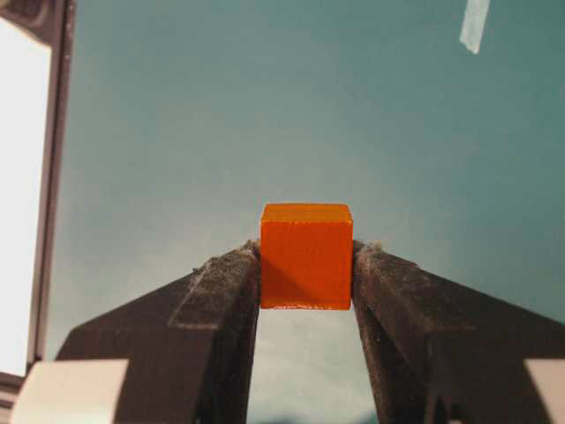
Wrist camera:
How wide is the orange block at (305, 255), for grasping purposes? Answer: I'd estimate 0.022 metres.
Looking at this photo, what's the depth of the orange block at (305, 255)? Answer: Around 0.135 metres.
